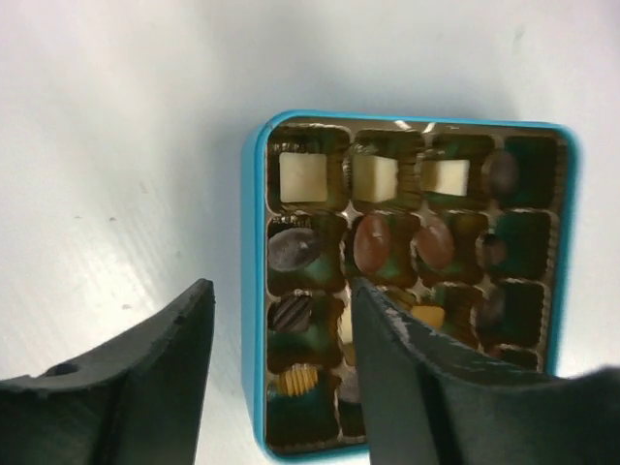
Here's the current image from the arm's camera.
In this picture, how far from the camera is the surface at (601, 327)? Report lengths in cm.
roughly 33.0 cm
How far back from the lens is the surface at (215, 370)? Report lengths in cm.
roughly 25.1 cm
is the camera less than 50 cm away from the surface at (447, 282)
yes
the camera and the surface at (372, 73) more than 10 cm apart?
yes
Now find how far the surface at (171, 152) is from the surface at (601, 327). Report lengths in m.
roughly 0.337 m
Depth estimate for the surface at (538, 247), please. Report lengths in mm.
roughly 248 mm
